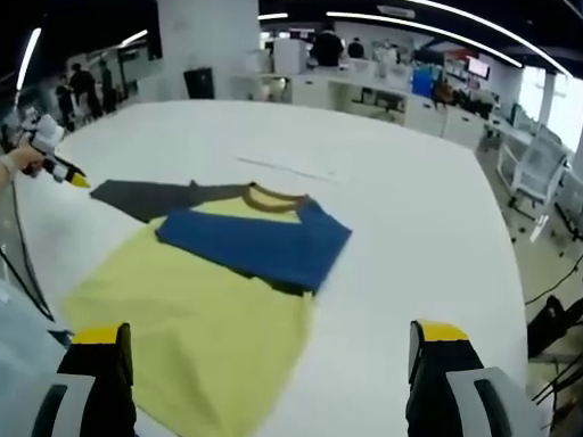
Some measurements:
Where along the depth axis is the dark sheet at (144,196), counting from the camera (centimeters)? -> Close to 48.8 centimeters.
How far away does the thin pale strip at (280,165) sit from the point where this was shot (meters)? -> 0.590 meters or so.
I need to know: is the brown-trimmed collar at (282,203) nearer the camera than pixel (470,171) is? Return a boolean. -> true
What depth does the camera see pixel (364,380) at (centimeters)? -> Its depth is about 21.9 centimeters.
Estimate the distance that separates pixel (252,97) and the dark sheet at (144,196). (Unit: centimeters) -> Best guess: 295.1 centimeters.
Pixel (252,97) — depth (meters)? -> Maybe 2.962 meters.
